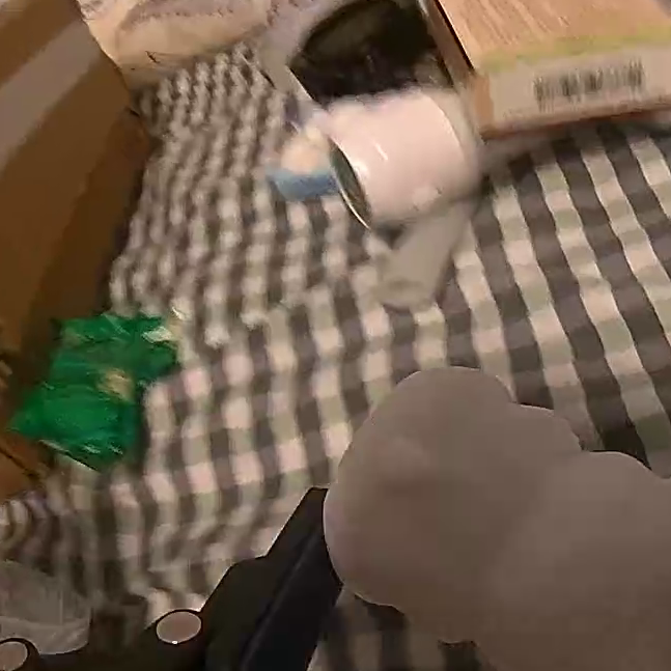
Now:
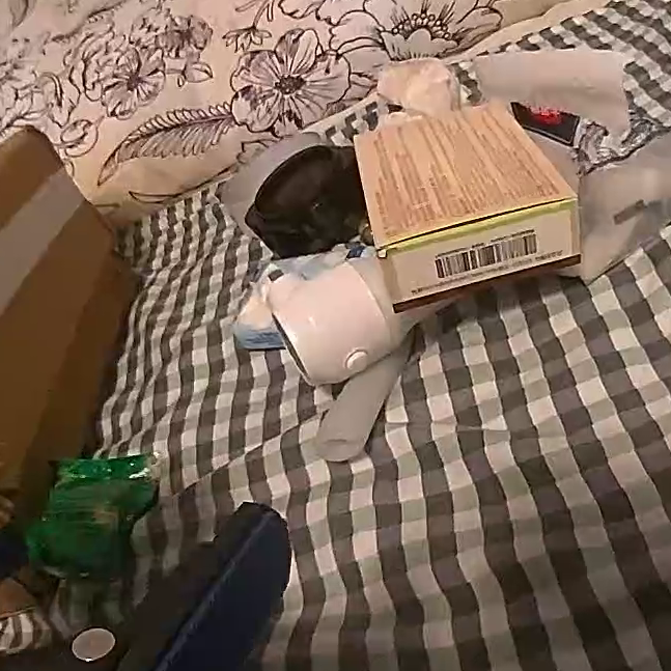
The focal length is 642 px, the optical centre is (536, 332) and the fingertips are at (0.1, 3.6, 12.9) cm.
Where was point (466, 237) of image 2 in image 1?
[570, 62]
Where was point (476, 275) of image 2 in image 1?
[578, 107]
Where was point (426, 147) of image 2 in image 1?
out of view
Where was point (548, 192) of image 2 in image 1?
[657, 25]
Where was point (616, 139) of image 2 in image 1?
out of view
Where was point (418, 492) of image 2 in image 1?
[499, 344]
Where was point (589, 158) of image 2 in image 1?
out of view
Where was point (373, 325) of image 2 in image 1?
[449, 159]
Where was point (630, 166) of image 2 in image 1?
out of view
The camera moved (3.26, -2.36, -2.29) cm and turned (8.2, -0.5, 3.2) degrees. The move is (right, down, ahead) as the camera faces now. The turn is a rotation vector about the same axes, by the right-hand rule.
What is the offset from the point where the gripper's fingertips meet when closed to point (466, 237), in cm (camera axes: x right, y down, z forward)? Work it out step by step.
Match in image 1: (570, 62)
Lens distortion: large, but it mostly cancels out here
With the camera's turn undone = (570, 62) rotated by (-8.2, 0.5, -3.2) degrees = (562, 163)
Shift in x = 562 - 466 = 96 px
Pixels from centre = 562 - 536 = 26 px
Depth = (focal length * move right - pixels from centre * move ahead) / shift = (642 * 3.26 - 26 * (-2.29)) / 96 = (2092.92 - (-59.54)) / 96 = 2152.46 / 96 = 22.4 cm
Right of the camera = (x - centre x) * depth / focal length = (466 - 536) * 22.4 / 642 = -2.4 cm
Down from the camera = (y - centre y) * depth / focal length = (237 - 332) * 22.4 / 642 = -3.3 cm
Offset = (right, down, depth) - fingertips = (-2.4, -3.3, 22.4) - (0.1, 3.6, 12.9) = (-2.5, -6.9, 9.5) cm
Would the fingertips close on that exact spot? no
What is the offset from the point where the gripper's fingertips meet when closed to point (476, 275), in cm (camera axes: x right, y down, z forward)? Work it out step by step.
Match in image 1: (578, 107)
Lens distortion: small
With the camera's turn undone = (578, 107) rotated by (-8.2, 0.5, -3.2) degrees = (572, 204)
Shift in x = 572 - 476 = 96 px
Pixels from centre = 572 - 536 = 36 px
Depth = (focal length * move right - pixels from centre * move ahead) / shift = (642 * 3.26 - 36 * (-2.29)) / 96 = (2092.92 - (-82.44)) / 96 = 2175.36 / 96 = 22.7 cm
Right of the camera = (x - centre x) * depth / focal length = (476 - 536) * 22.7 / 642 = -2.1 cm
Down from the camera = (y - centre y) * depth / focal length = (275 - 332) * 22.7 / 642 = -2.0 cm
Offset = (right, down, depth) - fingertips = (-2.1, -2.0, 22.7) - (0.1, 3.6, 12.9) = (-2.2, -5.6, 9.8) cm
Would the fingertips close on that exact spot? no
